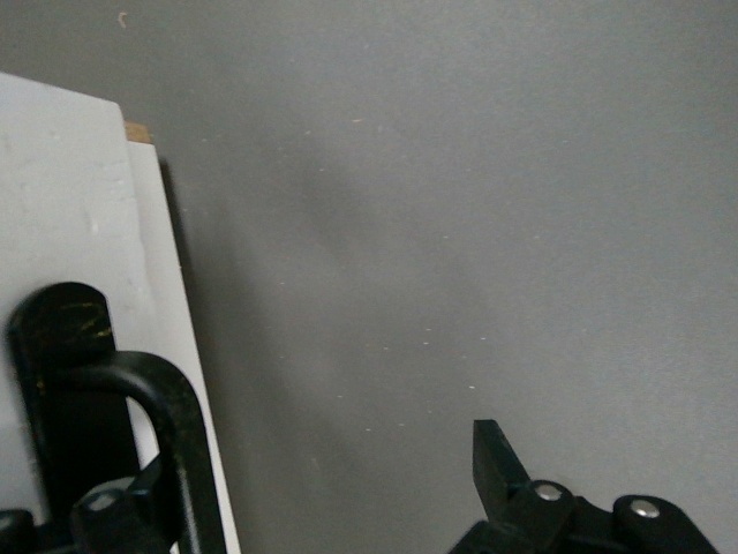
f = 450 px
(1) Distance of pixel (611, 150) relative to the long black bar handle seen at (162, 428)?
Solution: It comes to 25.0 centimeters.
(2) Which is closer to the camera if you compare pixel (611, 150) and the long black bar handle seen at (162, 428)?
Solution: The long black bar handle seen at (162, 428).
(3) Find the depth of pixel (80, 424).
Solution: Its depth is about 13.6 centimeters.
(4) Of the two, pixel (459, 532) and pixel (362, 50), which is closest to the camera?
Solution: Closer: pixel (362, 50)
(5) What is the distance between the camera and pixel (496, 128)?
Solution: It's about 24.7 centimeters away.
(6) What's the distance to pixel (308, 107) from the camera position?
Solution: Depth: 25.6 centimeters.
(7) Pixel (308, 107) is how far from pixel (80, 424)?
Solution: Best guess: 19.4 centimeters.
